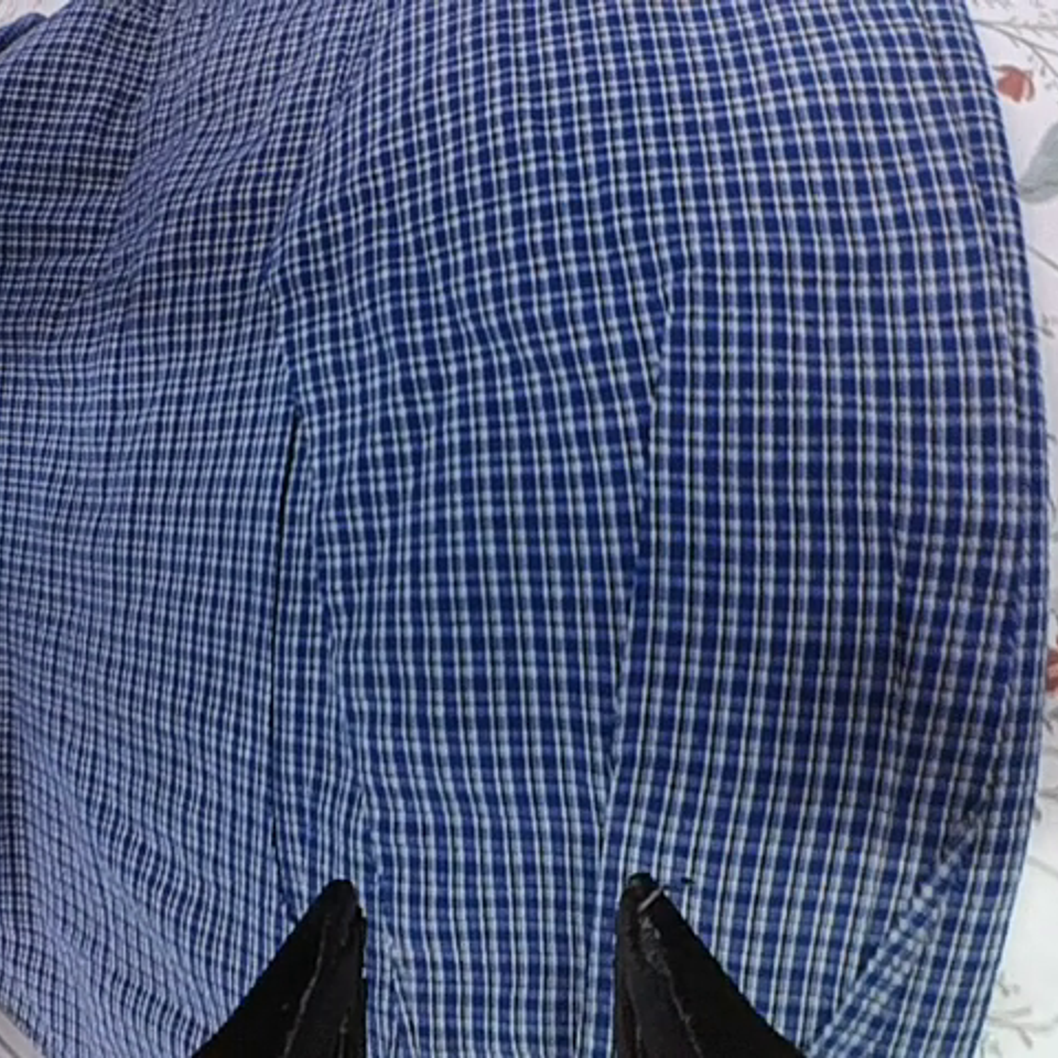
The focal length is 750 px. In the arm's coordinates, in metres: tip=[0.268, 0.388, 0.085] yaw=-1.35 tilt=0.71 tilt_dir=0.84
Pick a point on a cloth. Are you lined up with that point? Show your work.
Cloth: at (501, 483)
Where the gripper would land if it went straight down: (621, 800)
Offset right in the picture ~ -0.026 m
Offset up in the picture ~ 0.070 m
Picture right, in the arm's axes = (cos(yaw), sin(yaw)) = (cos(-1.35), sin(-1.35)) = (0.219, -0.976)
Picture up, in the arm's axes = (-sin(yaw), cos(yaw)) = (0.976, 0.219)
Move = offset right * picture right + offset up * picture up = -0.026 * (0.219, -0.976) + 0.070 * (0.976, 0.219) = (0.063, 0.041) m
New position = tip + move = (0.268, 0.388) + (0.063, 0.041) = (0.331, 0.429) m
Length of the move = sqrt(0.063**2 + 0.041**2) = 0.075 m
Lined up (within 0.02 m)? 0.075 >= 0.02, so no
